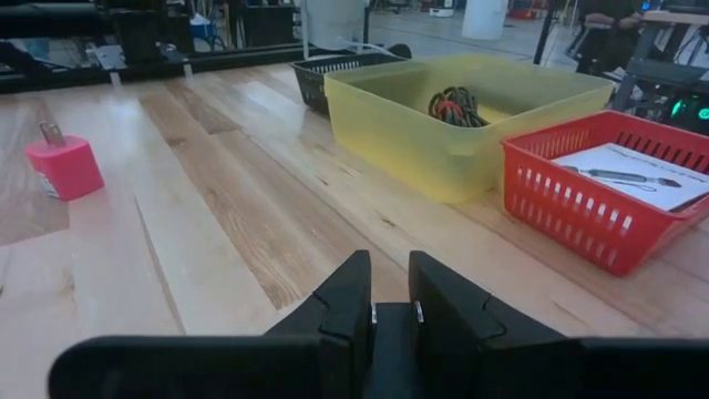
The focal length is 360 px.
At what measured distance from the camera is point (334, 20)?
24.36 inches

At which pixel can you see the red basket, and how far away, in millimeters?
[576, 211], 225 millimeters

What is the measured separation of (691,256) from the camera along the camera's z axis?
242 millimetres

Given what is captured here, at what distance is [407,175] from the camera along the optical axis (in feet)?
1.016

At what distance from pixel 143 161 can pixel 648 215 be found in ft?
1.271

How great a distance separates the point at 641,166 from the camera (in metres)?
0.273

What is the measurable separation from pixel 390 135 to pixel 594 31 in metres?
3.681

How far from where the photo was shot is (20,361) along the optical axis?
0.540 ft

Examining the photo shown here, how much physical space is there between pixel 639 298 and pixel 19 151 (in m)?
0.523

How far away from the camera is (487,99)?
0.485 meters

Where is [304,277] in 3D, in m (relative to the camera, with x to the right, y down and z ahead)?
(-0.031, 0.045, 0.217)

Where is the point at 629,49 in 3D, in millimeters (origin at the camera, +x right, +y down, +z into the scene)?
(2159, -1203, 2821)

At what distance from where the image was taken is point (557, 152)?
0.295 metres

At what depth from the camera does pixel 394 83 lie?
0.425 meters

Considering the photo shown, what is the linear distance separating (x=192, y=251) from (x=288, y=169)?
0.126 meters

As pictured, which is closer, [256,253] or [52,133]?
[256,253]

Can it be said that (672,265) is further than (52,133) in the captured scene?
No

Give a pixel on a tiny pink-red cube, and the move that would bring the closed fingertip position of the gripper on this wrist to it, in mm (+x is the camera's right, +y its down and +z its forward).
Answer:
(64, 166), offset (-228, -45, 157)

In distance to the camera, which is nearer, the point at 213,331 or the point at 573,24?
the point at 213,331
